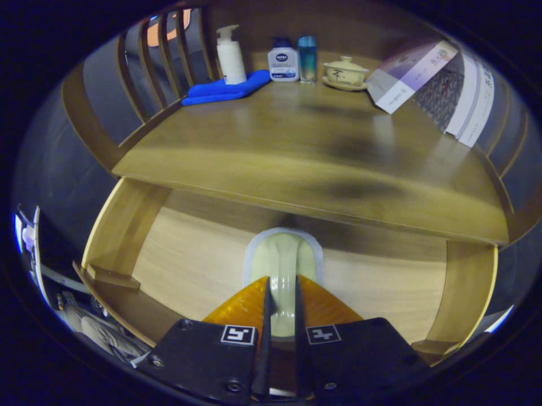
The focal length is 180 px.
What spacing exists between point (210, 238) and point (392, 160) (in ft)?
0.778

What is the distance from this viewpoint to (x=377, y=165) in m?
0.131

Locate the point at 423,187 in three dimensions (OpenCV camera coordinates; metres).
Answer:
(0.128, -0.016, 0.112)

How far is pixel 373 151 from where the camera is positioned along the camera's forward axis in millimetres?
141

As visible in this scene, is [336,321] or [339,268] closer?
[336,321]

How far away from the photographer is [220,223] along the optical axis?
24.5cm

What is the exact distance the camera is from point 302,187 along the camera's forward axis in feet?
0.423

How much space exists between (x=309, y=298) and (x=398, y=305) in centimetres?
15.3

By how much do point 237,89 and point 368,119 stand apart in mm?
213

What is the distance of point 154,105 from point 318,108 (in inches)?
10.66

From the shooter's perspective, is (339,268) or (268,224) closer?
(339,268)

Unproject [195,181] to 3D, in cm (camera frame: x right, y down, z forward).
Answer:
(-6.6, -2.1, 14.7)

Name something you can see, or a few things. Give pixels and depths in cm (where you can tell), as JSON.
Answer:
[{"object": "blue cloth", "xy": [226, 89], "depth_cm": 24.6}, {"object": "white pump bottle", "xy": [230, 55]}, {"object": "drawer", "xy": [122, 225]}, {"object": "small white bottle", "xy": [282, 61]}, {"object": "lidded tea bowl", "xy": [345, 73]}, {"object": "blue glass bottle", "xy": [307, 58]}]

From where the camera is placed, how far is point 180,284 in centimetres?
19.6

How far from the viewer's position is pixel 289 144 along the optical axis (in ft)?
0.521

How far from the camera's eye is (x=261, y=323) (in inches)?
2.96

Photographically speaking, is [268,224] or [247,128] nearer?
[247,128]

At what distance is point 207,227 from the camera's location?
0.243m
